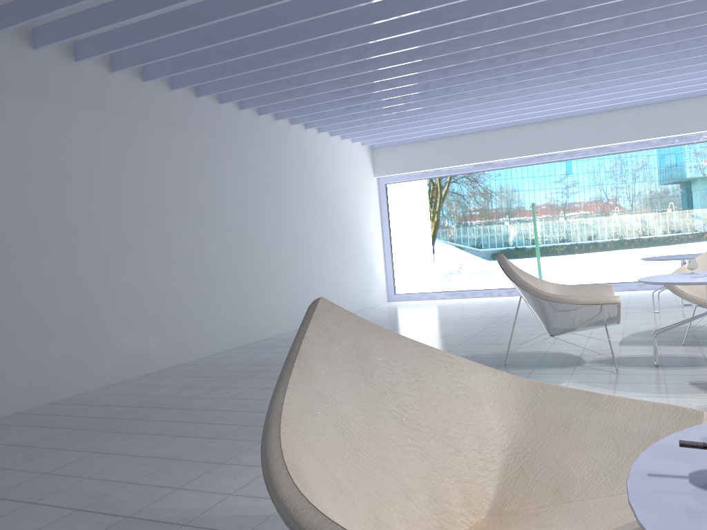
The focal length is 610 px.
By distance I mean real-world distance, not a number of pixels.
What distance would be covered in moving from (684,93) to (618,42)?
321 centimetres

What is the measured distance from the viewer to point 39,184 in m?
4.25

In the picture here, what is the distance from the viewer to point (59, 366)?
14.1 feet

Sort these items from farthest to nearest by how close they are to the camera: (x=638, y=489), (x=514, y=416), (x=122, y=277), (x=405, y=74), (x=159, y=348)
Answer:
(x=405, y=74) → (x=159, y=348) → (x=122, y=277) → (x=514, y=416) → (x=638, y=489)

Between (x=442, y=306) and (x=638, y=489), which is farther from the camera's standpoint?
(x=442, y=306)

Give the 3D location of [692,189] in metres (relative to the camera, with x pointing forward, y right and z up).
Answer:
(9.40, 5.21, 1.16)

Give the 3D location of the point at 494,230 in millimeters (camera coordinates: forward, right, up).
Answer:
(10713, 2458, 610)

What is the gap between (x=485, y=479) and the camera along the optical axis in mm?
1392

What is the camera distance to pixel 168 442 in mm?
3019

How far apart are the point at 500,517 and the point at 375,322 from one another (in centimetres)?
590

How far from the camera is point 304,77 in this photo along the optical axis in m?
5.75

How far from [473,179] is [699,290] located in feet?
21.3

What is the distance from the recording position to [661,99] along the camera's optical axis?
26.0ft

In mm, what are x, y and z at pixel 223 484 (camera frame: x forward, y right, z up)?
(2374, -505, -852)

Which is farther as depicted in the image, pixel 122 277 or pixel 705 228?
pixel 705 228

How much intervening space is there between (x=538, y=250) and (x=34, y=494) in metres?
9.19

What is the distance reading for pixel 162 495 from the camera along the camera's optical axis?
2314 mm

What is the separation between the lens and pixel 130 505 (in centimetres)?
225

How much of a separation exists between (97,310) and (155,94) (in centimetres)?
198

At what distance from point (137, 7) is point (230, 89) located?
1849 millimetres

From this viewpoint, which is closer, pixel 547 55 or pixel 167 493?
pixel 167 493

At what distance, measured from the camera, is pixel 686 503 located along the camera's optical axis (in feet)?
2.34

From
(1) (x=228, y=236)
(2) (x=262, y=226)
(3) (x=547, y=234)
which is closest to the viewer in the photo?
(1) (x=228, y=236)
